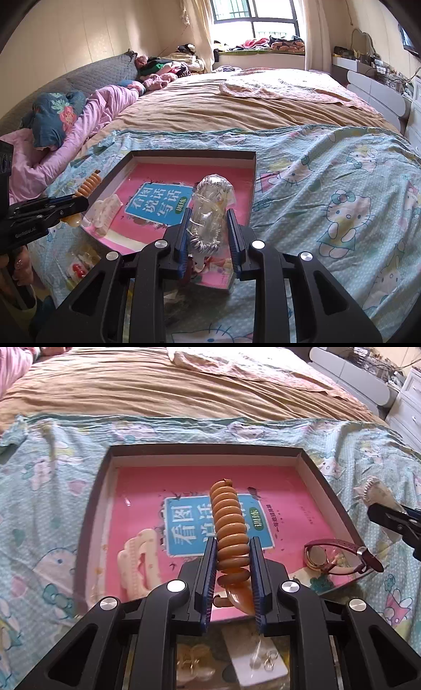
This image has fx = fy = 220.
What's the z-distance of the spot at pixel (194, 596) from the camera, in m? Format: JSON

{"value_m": 0.081}

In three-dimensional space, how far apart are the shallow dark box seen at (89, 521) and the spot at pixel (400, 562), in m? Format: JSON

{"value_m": 0.420}

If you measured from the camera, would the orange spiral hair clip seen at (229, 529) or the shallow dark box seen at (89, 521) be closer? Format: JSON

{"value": "orange spiral hair clip"}

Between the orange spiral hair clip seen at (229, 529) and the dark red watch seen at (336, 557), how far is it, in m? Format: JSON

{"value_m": 0.205}

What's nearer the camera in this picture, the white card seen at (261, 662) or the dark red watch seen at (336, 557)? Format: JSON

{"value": "white card"}

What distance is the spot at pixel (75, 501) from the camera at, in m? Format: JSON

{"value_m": 0.249}

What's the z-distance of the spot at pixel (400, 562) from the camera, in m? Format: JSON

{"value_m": 0.243}

